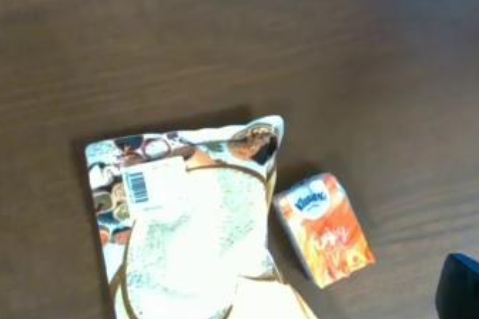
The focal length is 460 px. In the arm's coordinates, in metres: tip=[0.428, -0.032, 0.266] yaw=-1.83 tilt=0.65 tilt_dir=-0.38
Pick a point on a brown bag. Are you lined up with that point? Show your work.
Brown bag: pixel (190, 254)
Going straight down, the gripper lands at: (179, 229)
Gap right in the image ≈ 0.009 m
Gap up in the image ≈ -0.017 m
Image right, in the arm's axes = (cos(yaw), sin(yaw)) = (cos(-1.83), sin(-1.83)) = (-0.256, -0.967)
Image up, in the arm's axes = (-sin(yaw), cos(yaw)) = (0.967, -0.256)
Move = gap right × image right + gap up × image up = 0.009 × (-0.256, -0.967) + (-0.017) × (0.967, -0.256) = (-0.019, -0.004) m
Target = tip + move = (0.428, -0.032) + (-0.019, -0.004) = (0.409, -0.036) m
Length of the move = √((-0.019)² + (-0.004)²) = 0.019 m
Lined up (within 0.02 m)? 0.019 < 0.02, so yes
